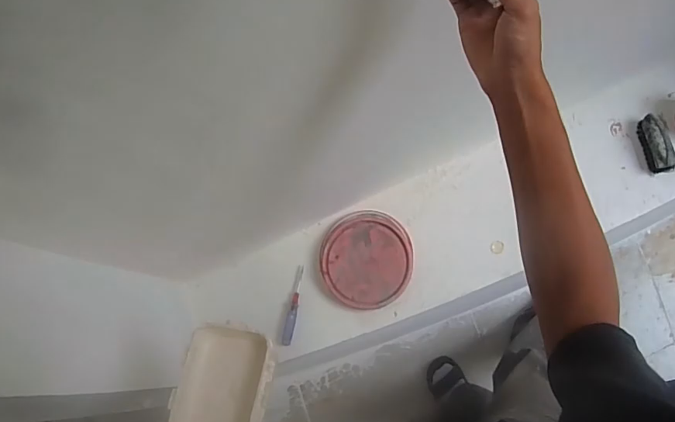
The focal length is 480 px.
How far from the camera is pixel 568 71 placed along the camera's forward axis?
0.90 m

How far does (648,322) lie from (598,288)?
3.824 feet

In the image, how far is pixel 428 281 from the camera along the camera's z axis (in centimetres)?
90.0

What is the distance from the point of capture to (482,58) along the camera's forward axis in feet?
1.29

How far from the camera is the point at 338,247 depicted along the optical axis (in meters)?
0.94

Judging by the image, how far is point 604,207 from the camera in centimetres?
85.4

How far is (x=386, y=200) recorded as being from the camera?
962 mm

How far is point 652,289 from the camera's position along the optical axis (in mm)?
1240

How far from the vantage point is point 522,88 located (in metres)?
0.37

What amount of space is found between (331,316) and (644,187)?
701 millimetres

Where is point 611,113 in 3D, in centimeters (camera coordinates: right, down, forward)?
(58.3, -21.1, 88.2)

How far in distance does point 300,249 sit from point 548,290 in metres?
0.68

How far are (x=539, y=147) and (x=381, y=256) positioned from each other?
0.57 meters

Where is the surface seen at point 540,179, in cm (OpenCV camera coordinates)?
(17.0, -2.7, 37.4)

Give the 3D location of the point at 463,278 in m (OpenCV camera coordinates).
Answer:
(0.242, 0.128, 0.887)

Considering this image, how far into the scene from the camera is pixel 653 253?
127.2 cm
